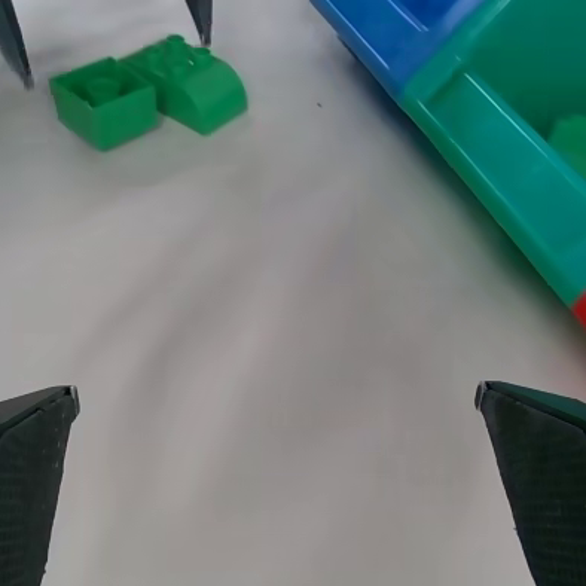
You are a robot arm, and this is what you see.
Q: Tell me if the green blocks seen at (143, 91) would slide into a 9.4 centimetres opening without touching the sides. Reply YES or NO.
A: YES
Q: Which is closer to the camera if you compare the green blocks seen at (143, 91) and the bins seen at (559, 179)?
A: The bins
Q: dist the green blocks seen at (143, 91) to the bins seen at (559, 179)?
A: 164 millimetres
